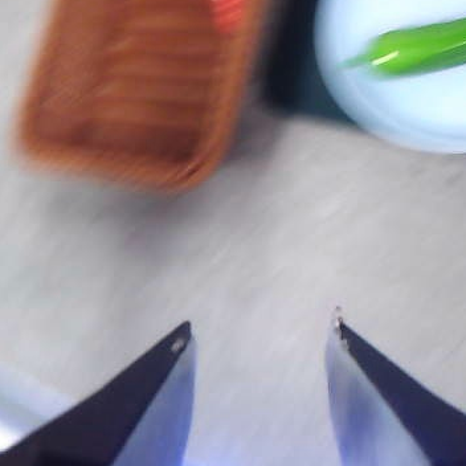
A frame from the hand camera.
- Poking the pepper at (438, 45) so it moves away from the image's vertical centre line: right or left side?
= left
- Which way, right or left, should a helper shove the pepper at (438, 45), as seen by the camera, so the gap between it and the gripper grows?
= right
